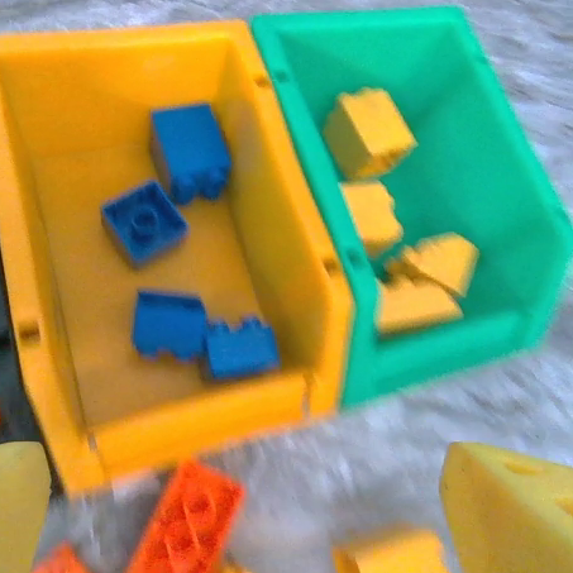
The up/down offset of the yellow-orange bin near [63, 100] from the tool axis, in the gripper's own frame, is 0.05 m up.
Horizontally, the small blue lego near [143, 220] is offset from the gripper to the left.
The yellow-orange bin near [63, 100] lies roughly 0.20 m from the fingertips.
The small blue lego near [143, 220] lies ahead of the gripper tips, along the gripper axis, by 0.17 m.
